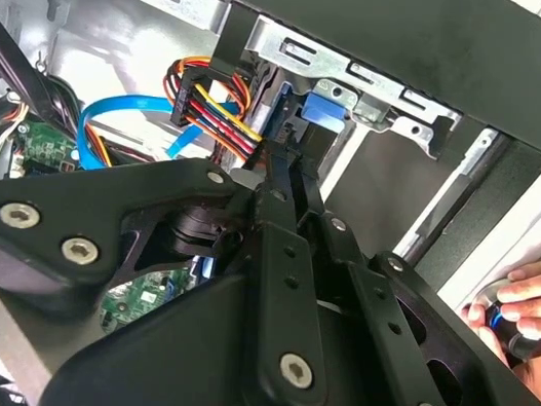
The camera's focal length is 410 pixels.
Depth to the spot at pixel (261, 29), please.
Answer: Estimated at 13.3 centimetres.
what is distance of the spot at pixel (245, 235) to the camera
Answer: Somewhere near 10.7 centimetres.
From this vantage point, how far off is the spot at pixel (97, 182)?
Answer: That's 8.5 centimetres.
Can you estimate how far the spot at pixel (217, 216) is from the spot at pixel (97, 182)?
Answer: My estimate is 3.4 centimetres.
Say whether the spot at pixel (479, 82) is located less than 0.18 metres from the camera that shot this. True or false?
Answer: true
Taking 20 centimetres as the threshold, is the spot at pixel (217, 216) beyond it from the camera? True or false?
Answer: false
